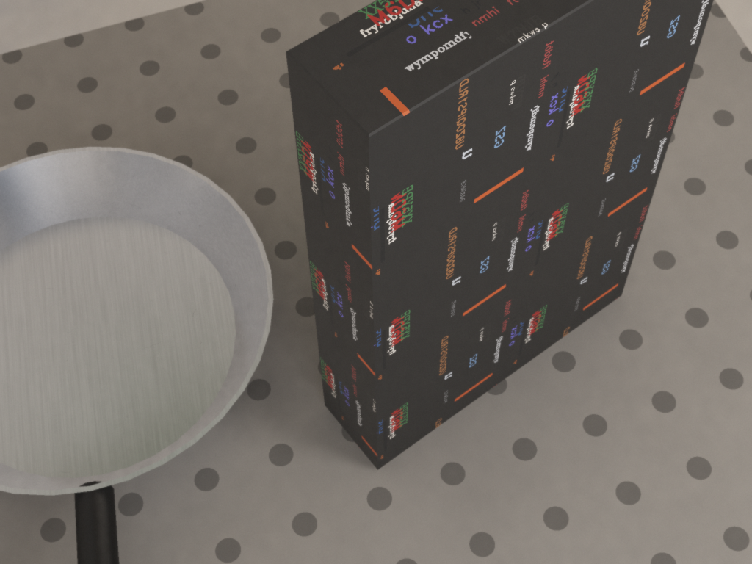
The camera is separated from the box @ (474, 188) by 54.1cm.
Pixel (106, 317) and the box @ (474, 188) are 32.5cm apart.
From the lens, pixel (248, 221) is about 76.5cm away.
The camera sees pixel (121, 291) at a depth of 78.7cm.
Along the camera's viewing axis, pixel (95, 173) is 80.3cm out.
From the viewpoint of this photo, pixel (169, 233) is 81.1cm away.
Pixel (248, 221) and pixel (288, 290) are 5.6cm apart.
